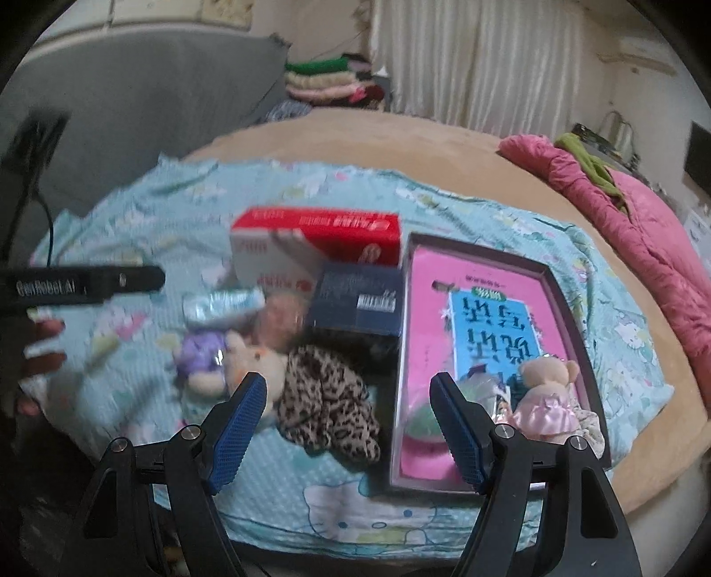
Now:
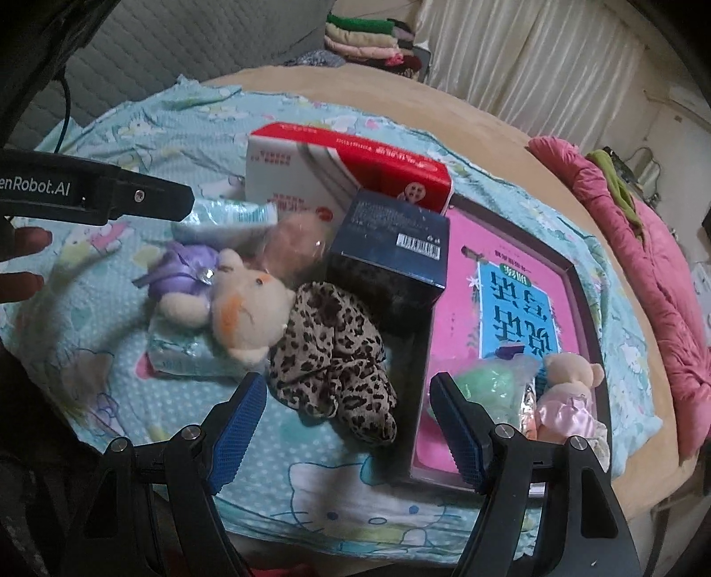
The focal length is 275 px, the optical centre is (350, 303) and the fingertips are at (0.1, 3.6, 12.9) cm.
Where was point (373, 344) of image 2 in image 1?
[354, 387]
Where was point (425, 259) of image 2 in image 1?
[381, 314]
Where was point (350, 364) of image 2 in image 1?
[335, 406]
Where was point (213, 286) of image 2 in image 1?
[224, 366]
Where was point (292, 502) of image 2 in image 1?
[309, 517]
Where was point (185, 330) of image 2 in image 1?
[210, 399]
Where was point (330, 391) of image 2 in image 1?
[323, 428]
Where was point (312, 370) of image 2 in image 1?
[308, 415]
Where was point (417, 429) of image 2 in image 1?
[394, 450]
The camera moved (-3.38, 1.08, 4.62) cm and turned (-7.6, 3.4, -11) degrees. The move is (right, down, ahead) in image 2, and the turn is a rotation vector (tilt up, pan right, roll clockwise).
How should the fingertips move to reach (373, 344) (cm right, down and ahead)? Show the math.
Same point in image 1: (354, 387)
Lens distortion: small
With the camera's turn undone = (354, 387) rotated by (7.6, -3.4, 11) degrees = (326, 347)
Disparity in x = 326 − 373 = -47 px
Pixels from centre = 326 − 350 = -24 px
Depth = (focal length × move right − pixels from centre × move ahead) ÷ disparity = (275 × (-3.38) − (-24) × 4.62) ÷ (-47) = (-929.5 − (-110.88)) ÷ (-47) = -818.62 ÷ (-47) = 17.4 cm
Right of the camera = (x − centre x) × depth ÷ focal length = (373 − 350) × 17.4 ÷ 275 = 1.5 cm
Down from the camera = (y − centre y) × depth ÷ focal length = (344 − 303) × 17.4 ÷ 275 = 2.6 cm
From the fingertips = (right, down, depth) − fingertips = (1.5, 2.6, 17.4) − (0.1, 3.6, 12.9) = (1.4, -1.0, 4.5) cm
Between the fingers? no
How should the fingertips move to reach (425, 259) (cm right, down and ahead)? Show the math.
Same point in image 1: (381, 314)
Lens distortion: small
With the camera's turn undone = (381, 314) rotated by (7.6, -3.4, 11) degrees = (366, 282)
Disparity in x = 366 − 425 = -59 px
Pixels from centre = 366 − 350 = 16 px
Depth = (focal length × move right − pixels from centre × move ahead) ÷ disparity = (275 × (-3.38) − 16 × 4.62) ÷ (-59) = (-929.5 − 73.92) ÷ (-59) = -1003.42 ÷ (-59) = 17.0 cm
Right of the camera = (x − centre x) × depth ÷ focal length = (425 − 350) × 17.0 ÷ 275 = 4.6 cm
Down from the camera = (y − centre y) × depth ÷ focal length = (259 − 303) × 17.0 ÷ 275 = -2.7 cm
From the fingertips = (right, down, depth) − fingertips = (4.6, -2.7, 17.0) − (0.1, 3.6, 12.9) = (4.5, -6.3, 4.1) cm
Between the fingers? no
